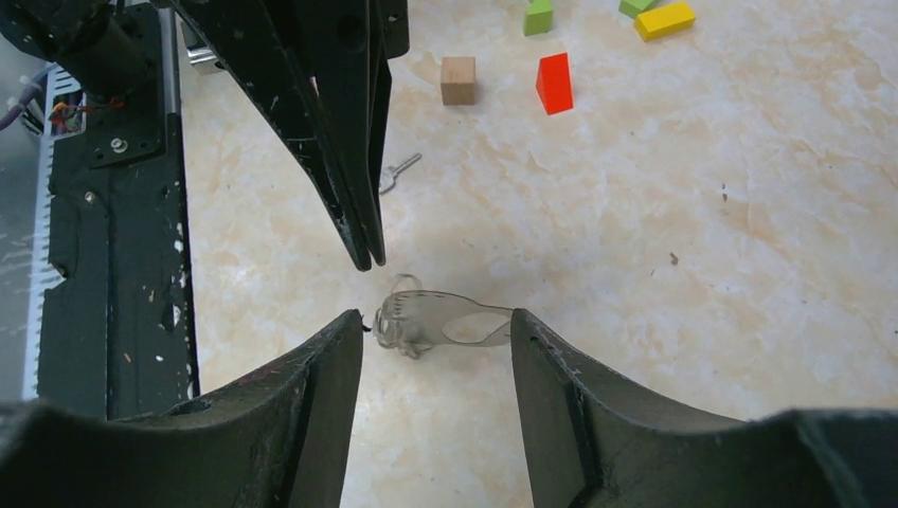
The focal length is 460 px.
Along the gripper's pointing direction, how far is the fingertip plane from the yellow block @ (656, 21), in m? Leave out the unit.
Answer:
0.37
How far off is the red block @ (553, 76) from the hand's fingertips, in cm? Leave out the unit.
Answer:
32
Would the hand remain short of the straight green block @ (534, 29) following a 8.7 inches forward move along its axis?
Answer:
yes
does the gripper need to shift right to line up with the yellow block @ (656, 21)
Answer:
yes
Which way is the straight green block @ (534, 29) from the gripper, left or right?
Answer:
right
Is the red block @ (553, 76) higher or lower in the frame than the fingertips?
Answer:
higher
